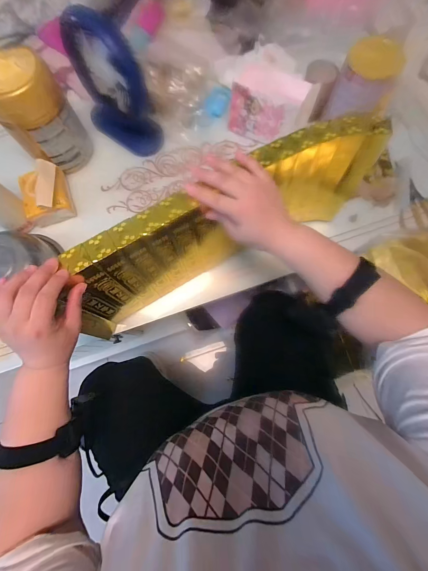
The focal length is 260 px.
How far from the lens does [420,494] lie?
7.18 inches

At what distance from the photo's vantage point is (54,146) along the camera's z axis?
52.6 cm

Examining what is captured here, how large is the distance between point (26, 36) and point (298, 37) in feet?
2.77

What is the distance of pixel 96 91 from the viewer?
55.4cm

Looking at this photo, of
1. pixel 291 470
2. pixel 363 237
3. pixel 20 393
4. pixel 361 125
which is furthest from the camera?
pixel 363 237

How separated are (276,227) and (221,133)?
0.44 m

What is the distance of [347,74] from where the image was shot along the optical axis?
50.2 cm

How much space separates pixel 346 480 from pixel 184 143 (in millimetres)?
661

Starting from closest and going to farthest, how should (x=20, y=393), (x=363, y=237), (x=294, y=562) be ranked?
(x=294, y=562) → (x=20, y=393) → (x=363, y=237)

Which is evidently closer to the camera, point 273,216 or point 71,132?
point 273,216

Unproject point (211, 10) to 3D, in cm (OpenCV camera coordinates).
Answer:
(-0.8, -81.4, 76.3)

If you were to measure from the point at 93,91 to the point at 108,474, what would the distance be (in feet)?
2.52

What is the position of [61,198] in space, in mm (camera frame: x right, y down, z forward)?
(-318, -181, 537)

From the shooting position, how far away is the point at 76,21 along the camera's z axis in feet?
1.49

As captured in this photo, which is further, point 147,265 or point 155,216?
point 147,265

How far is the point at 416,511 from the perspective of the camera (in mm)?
176

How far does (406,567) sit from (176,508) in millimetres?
169

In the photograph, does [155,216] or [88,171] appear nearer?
[155,216]

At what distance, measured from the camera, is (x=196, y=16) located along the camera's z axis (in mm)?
765

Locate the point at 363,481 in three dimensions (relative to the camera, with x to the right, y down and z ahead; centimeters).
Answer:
(11.9, 15.6, 20.5)

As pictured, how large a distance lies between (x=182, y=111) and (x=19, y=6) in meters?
0.67

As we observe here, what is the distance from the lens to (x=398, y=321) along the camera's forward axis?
12.45 inches

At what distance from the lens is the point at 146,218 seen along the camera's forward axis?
33.6 cm
